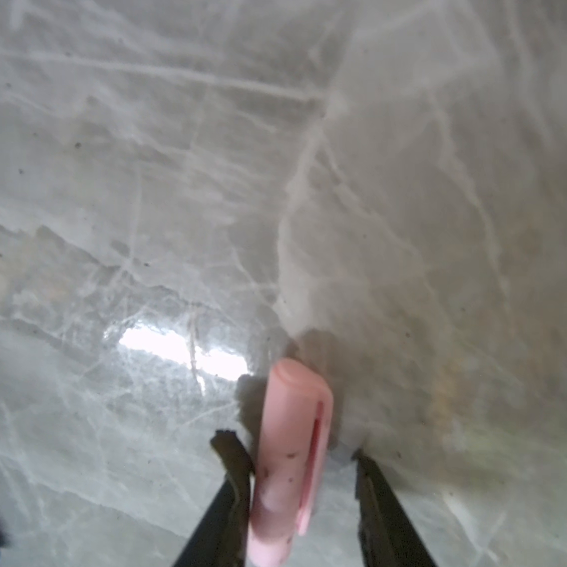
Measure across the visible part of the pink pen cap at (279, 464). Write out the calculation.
Real size ≈ 1.8 cm
Opposite edges: (256, 461), (322, 470)
Apparent size = sqrt((322 - 256)^2 + (470 - 461)^2) = 67 px
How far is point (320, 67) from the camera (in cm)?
6.7
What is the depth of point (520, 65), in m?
0.064
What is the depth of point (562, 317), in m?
0.077
